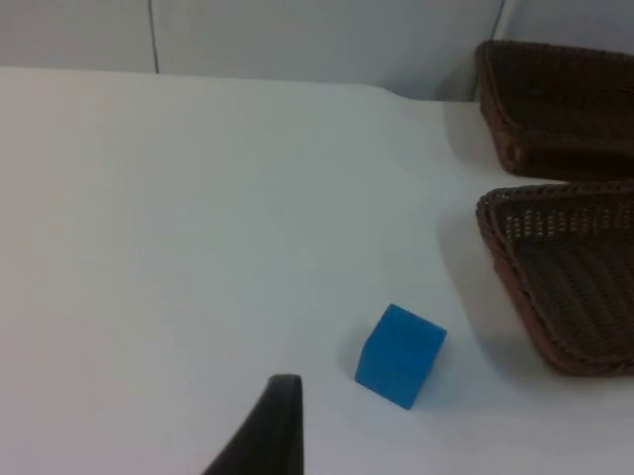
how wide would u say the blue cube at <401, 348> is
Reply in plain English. Probably around 2 inches.
